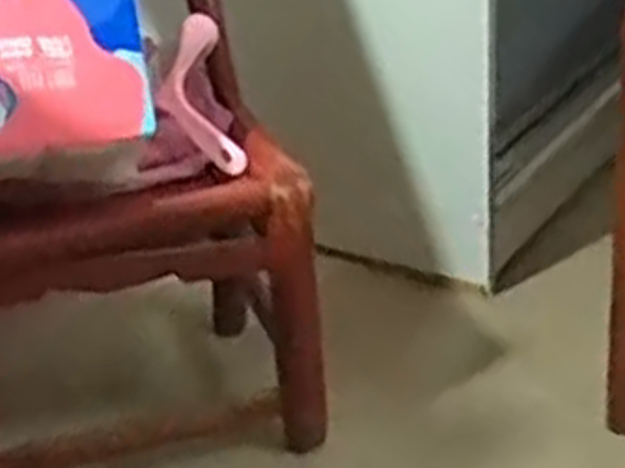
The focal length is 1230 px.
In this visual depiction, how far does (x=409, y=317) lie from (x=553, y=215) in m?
0.207

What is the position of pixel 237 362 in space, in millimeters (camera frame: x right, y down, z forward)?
(-85, 147, 1392)

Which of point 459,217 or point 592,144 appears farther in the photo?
point 459,217

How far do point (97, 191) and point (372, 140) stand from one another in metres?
0.447

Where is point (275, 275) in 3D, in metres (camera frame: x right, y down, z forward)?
(-0.036, 0.040, 1.181)

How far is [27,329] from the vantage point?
54.81 inches

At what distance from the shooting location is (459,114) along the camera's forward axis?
1.356m

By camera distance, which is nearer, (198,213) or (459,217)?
(198,213)

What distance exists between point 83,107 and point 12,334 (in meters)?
0.433

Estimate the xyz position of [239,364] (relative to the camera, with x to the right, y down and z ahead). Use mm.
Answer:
(-83, 148, 1389)

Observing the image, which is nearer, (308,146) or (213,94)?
(213,94)

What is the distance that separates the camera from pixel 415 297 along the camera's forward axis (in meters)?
1.457

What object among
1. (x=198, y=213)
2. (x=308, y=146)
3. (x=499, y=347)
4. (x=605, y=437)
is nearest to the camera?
(x=198, y=213)

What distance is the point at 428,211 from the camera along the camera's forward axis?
4.793 feet

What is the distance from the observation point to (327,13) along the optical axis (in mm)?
1418

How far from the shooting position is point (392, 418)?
50.08 inches

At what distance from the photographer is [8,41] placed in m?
1.024

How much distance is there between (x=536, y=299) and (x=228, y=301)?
13.77 inches

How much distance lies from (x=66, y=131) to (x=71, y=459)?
377 millimetres

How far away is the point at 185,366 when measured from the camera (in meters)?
1.424

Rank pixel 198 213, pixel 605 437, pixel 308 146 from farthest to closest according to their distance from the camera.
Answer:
pixel 308 146 → pixel 605 437 → pixel 198 213

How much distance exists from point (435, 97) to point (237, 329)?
1.148ft

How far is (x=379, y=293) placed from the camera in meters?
1.439
